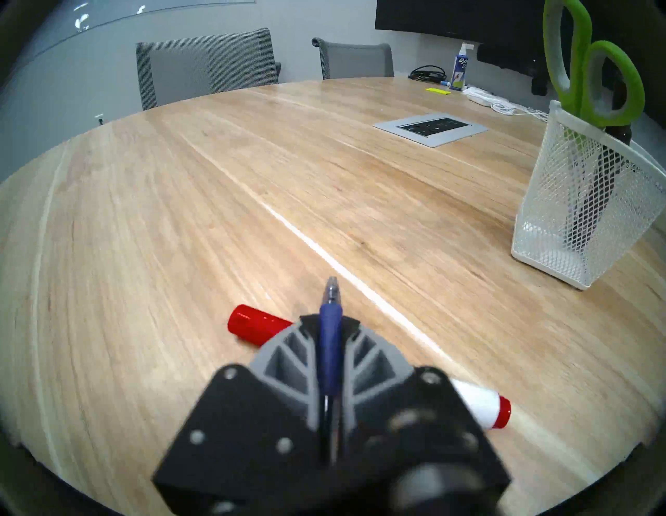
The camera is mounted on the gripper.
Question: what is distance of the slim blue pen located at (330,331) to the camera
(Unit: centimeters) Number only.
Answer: 10.3

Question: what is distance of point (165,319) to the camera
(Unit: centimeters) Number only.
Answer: 13.5

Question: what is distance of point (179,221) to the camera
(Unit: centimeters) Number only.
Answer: 20.2

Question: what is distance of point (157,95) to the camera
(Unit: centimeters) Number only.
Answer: 67.8

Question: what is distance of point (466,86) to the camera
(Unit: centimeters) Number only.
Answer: 98.5

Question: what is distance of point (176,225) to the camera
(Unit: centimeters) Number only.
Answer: 19.8

